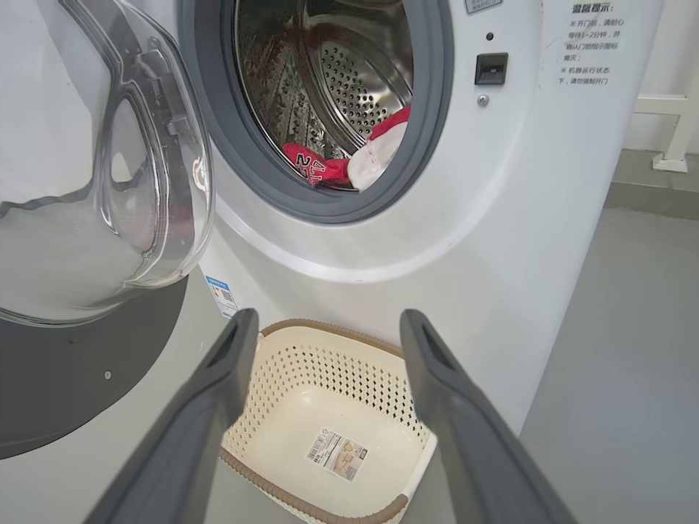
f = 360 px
Estimate depth: the surface at [83, 492]. I need it in cm. Answer: 47.2 centimeters
Any idea how far the surface at [642, 370] is from the surface at [232, 261]? I need it in cm. Answer: 64.7 centimeters
Tell me: the surface at [232, 261] or the surface at [108, 50], which is nearer the camera? Answer: the surface at [108, 50]
Let me check the distance from the surface at [349, 73] to the surface at [83, 492]. I need it in cm. Answer: 78.6 centimeters
Check: the surface at [349, 73] nearer than 100 centimeters to camera? Yes or no? Answer: yes
Which is nearer in depth, the surface at [642, 370] or the surface at [657, 469]? Answer: the surface at [657, 469]
Please report the distance between the lens and the surface at [476, 119]. I need it in cm. Answer: 28.7 centimeters
Distance of the surface at [657, 469] relative to the surface at [108, 50]? I need it in cm. Answer: 70.6 centimeters
